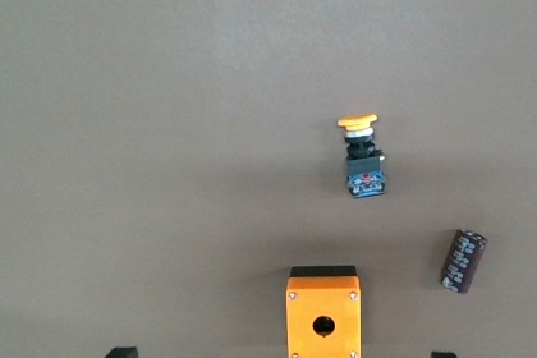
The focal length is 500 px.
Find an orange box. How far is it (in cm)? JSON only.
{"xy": [322, 297], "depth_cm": 47.9}
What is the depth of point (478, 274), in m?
0.538
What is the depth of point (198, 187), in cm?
52.0
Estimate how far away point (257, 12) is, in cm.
48.2
